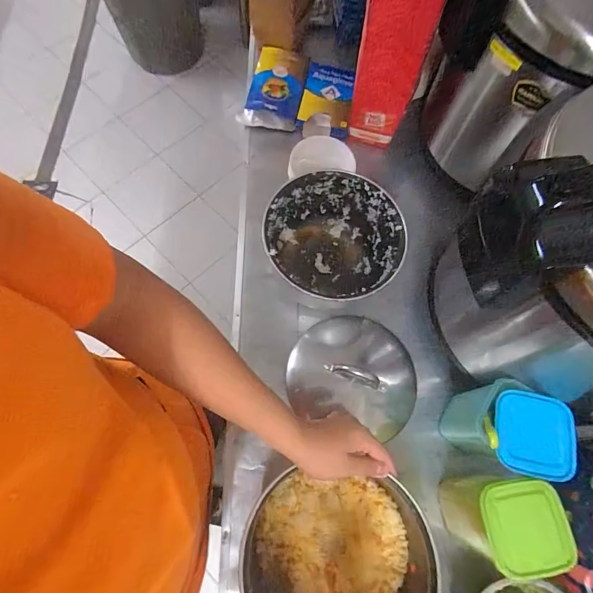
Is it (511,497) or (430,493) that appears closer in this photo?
(511,497)

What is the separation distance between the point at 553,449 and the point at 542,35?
1.843 feet

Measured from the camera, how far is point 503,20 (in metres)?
0.515

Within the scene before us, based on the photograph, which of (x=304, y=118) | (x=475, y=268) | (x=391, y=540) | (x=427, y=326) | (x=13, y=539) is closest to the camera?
(x=13, y=539)

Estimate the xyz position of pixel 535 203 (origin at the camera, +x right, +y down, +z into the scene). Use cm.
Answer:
(21.5, -8.3, 32.6)

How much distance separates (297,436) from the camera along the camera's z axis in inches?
17.19

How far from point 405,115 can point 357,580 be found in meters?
0.799

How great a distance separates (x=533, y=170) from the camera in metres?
0.367

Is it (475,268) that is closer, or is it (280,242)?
(475,268)

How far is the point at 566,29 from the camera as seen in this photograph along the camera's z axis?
476 millimetres

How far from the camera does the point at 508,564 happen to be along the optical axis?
1.372ft

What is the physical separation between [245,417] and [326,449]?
0.106 m

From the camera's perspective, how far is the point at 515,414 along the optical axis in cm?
47.6

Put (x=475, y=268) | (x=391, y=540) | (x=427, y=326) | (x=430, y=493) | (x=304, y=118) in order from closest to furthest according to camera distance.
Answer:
(x=475, y=268) < (x=391, y=540) < (x=430, y=493) < (x=427, y=326) < (x=304, y=118)

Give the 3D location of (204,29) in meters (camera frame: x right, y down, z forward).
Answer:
(-0.490, -1.432, 1.939)

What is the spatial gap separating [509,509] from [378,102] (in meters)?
0.703

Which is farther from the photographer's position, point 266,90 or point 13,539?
point 266,90

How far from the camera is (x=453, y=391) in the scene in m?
0.624

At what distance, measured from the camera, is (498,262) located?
0.381 m

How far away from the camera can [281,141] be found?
0.807m

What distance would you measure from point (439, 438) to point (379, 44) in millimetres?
673

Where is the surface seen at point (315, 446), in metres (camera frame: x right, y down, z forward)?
(0.023, 0.181, 0.436)

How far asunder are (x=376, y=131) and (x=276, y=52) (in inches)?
12.49
